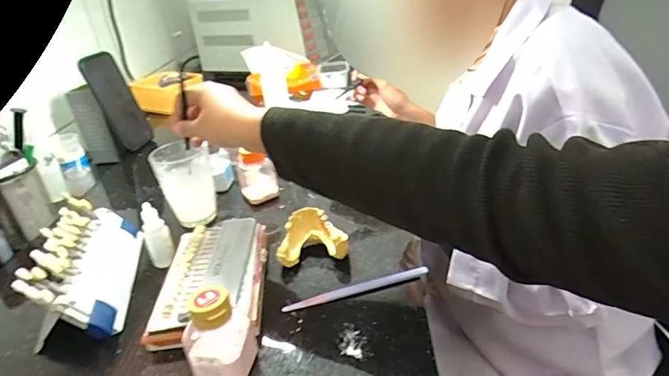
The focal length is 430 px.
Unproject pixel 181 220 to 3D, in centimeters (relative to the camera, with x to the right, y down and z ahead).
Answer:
(-18.8, 4.0, 53.4)

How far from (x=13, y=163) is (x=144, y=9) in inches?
36.05

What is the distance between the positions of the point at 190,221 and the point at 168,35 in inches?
39.65

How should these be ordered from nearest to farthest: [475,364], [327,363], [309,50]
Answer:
[327,363] < [475,364] < [309,50]

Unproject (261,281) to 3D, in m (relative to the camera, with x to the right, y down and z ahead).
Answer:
(-0.070, 0.089, 0.416)

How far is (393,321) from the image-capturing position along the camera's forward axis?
36.7 cm

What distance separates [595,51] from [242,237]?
399 millimetres

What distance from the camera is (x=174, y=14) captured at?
127.9cm

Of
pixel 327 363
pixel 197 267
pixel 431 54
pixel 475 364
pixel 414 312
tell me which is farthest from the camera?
pixel 431 54

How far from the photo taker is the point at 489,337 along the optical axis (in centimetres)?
58.5

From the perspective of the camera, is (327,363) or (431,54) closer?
(327,363)

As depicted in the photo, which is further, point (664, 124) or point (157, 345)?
point (664, 124)

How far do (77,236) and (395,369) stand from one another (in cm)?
33.3

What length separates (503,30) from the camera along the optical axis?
0.506 metres

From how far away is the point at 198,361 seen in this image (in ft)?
1.031

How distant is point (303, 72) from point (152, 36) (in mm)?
618

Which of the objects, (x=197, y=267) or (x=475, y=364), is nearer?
(x=197, y=267)

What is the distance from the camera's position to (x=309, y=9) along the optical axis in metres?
1.113

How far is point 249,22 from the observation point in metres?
1.115

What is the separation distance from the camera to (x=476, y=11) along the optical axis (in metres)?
0.780

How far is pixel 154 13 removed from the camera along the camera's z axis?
129.4 cm

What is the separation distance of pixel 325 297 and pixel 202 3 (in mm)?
998

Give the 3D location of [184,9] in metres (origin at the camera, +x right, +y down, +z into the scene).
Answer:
(-0.433, -0.512, 1.249)
